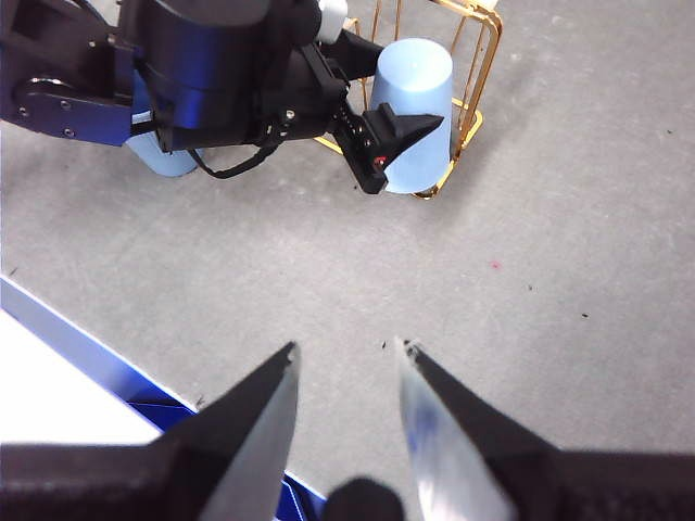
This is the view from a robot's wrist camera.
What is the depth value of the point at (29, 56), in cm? about 22.4 cm
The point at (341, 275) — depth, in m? about 0.458 m
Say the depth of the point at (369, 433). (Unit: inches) about 15.9 in
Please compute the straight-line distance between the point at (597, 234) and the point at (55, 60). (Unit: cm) about 45.6 cm
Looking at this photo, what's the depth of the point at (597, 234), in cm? about 47.9 cm
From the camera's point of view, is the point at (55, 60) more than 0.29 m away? no
